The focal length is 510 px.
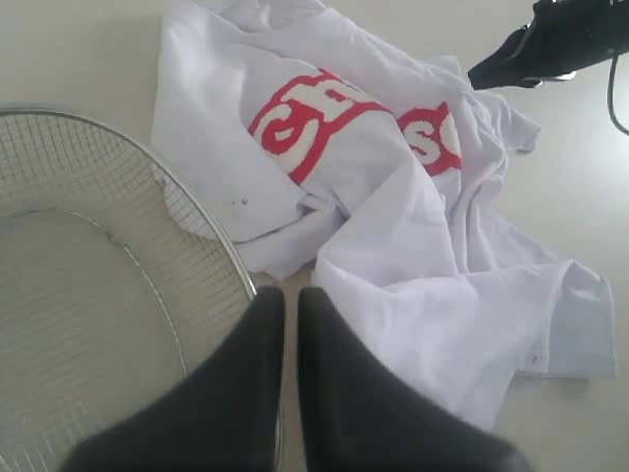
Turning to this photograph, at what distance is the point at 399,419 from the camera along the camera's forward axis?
66 mm

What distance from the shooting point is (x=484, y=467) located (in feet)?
0.173

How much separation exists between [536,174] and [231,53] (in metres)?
0.355

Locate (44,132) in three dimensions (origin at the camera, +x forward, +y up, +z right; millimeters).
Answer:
(391, 79, -207)

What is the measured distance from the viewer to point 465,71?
57.7cm

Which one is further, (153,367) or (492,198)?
(492,198)

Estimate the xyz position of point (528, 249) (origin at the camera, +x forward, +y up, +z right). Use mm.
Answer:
(530, -13, 216)

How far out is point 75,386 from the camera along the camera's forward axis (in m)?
0.344

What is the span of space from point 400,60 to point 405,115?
58mm

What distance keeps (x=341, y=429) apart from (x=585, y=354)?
521mm

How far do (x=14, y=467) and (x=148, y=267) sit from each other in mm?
146

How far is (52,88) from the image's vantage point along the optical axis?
0.408 m

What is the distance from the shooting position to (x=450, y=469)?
52mm

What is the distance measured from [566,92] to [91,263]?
58.8 cm

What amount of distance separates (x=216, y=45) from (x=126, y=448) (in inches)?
18.02

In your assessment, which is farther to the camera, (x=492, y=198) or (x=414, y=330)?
(x=492, y=198)

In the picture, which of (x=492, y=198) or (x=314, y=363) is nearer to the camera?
(x=314, y=363)

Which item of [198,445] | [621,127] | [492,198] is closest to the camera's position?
[198,445]

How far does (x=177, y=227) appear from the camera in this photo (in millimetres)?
404

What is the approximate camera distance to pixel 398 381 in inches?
3.05

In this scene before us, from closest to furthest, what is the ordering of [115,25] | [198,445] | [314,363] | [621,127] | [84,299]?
[198,445]
[314,363]
[84,299]
[115,25]
[621,127]

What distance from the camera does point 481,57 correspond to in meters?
0.600

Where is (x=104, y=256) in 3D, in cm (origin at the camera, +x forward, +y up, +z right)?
(37.8, -1.5, -15.4)
